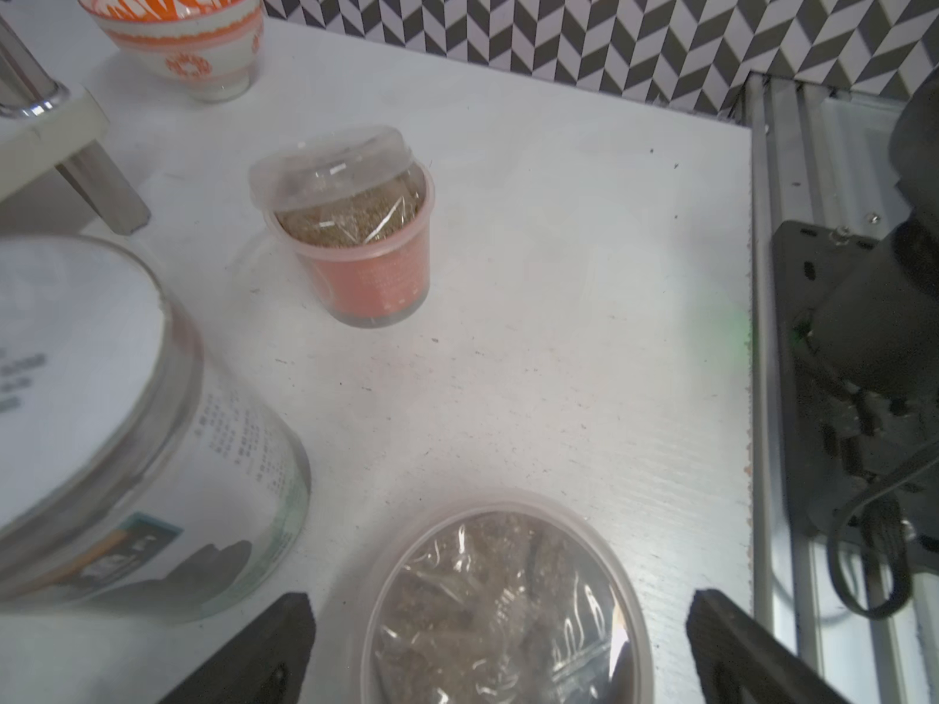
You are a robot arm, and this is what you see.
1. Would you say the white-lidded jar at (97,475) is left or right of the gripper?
left
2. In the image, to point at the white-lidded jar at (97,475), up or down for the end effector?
up
